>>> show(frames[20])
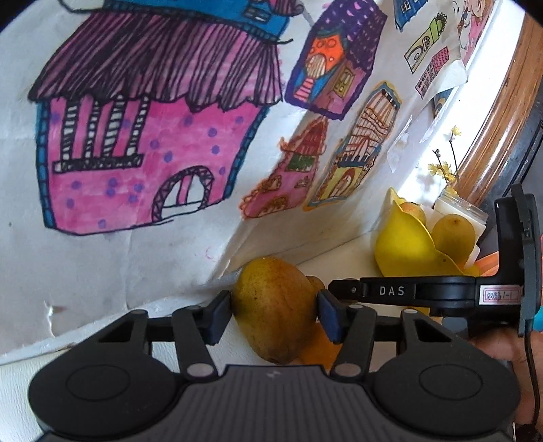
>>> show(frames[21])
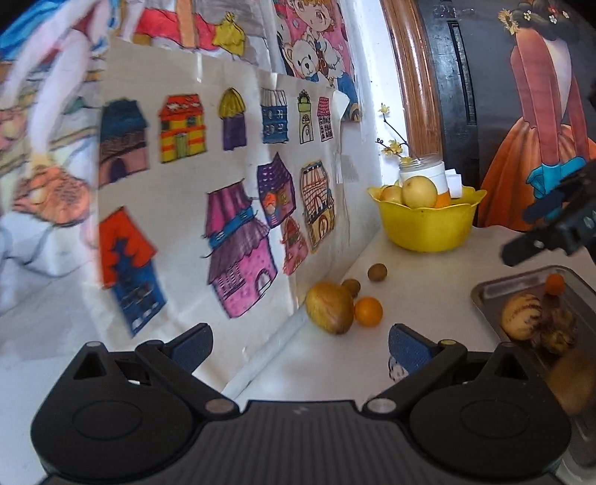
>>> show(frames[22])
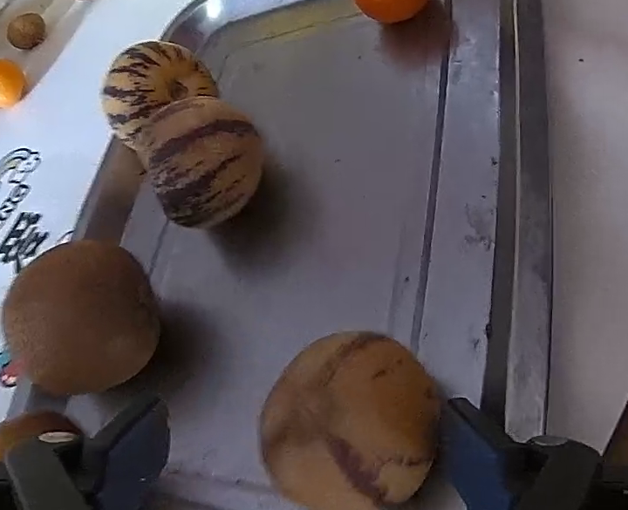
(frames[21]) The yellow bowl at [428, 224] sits 15.5 in from the camera.
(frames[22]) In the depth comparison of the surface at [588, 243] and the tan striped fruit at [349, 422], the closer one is the tan striped fruit at [349, 422].
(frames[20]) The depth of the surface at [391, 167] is 11.0 in.
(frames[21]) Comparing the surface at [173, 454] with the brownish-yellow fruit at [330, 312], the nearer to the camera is the surface at [173, 454].
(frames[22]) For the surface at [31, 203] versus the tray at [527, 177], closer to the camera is the tray at [527, 177].
